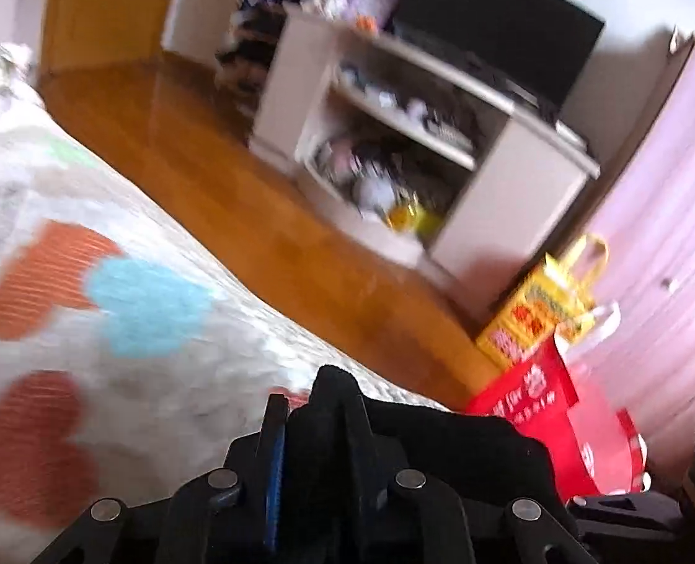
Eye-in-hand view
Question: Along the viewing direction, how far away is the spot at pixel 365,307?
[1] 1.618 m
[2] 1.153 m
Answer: [2]

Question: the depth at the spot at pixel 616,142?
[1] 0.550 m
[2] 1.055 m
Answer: [2]

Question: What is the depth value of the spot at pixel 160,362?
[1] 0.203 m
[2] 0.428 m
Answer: [1]

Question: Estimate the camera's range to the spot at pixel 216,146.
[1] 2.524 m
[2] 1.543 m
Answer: [2]

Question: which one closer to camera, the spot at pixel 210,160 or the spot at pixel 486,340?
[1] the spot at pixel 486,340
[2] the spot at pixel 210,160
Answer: [1]

